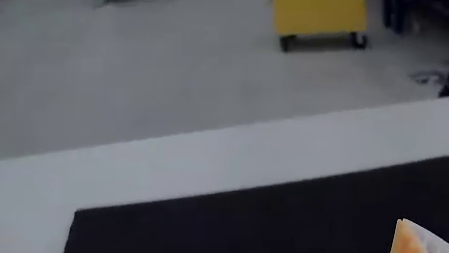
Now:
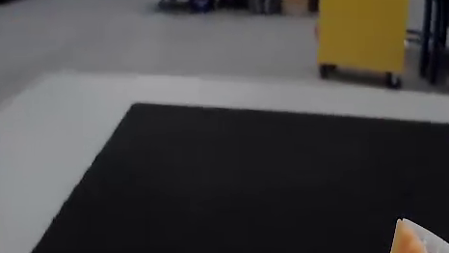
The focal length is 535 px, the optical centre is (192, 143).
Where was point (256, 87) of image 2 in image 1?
[210, 136]
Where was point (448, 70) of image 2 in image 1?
[413, 13]
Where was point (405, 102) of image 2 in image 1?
[381, 122]
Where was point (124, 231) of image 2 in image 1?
out of view
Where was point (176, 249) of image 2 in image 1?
out of view
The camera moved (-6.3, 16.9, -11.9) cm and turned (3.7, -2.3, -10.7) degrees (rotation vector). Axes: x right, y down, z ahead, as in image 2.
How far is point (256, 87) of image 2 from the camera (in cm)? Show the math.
Same point in image 1: (210, 136)
Lens distortion: small
Without the rotation = (210, 136) rotated by (-3.7, 2.3, 10.7) degrees = (229, 176)
Parallax in y = 176 - 87 = 89 px
Pixels from centre = 176 - 143 = 33 px
Depth = (focal length * move down - pixels from centre * move ahead) / parallax = (535 * 16.9 - 33 * (-11.9)) / 89 = (9041.5 - (-392.7)) / 89 = 9434.2 / 89 = 106.0 cm
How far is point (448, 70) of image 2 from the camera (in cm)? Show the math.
Same point in image 1: (413, 13)
Lens distortion: too large to triangulate
Depth by eye ≈ 442.8 cm
